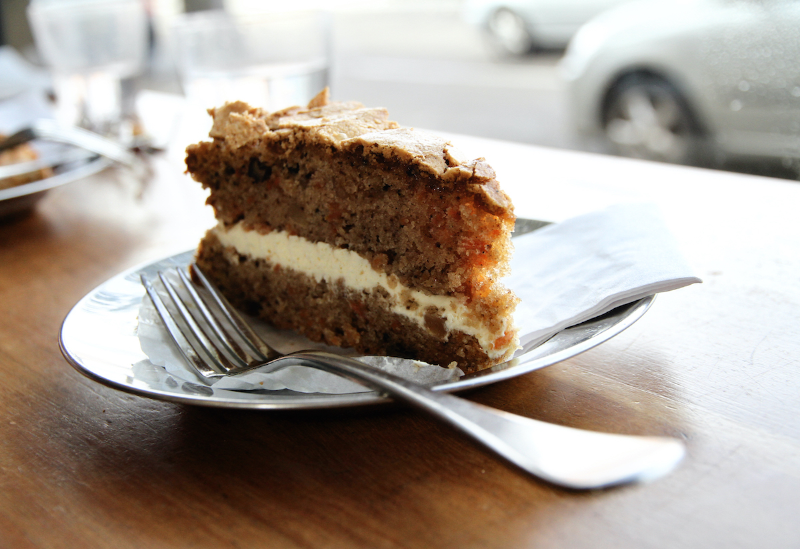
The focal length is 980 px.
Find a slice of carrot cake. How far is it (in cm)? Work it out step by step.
Pixel: (357, 231)
Edges: (189, 147), (513, 311)
Size in the image = √((513 - 189)² + (311 - 147)²) = 363 px
Real size ≈ 12.5 cm
Depth = focal length · real size / size in the image = 980 · 12.5 / 363 = 33.7 cm
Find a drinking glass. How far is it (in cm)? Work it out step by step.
Pixel: (251, 57)
Edges: (176, 57), (328, 57)
Size in the image = 328 - 176 = 152 px
Real size ≈ 7.7 cm
Depth = focal length · real size / size in the image = 980 · 7.7 / 152 = 49.6 cm
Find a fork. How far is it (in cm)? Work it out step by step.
Pixel: (461, 413)
Edges: (141, 277), (657, 477)
Size in the image = √((657 - 141)² + (477 - 277)²) = 553 px
Real size ≈ 13.9 cm
Depth = focal length · real size / size in the image = 980 · 13.9 / 553 = 24.6 cm
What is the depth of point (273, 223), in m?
0.367
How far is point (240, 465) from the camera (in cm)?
27.0
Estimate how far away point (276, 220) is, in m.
0.366
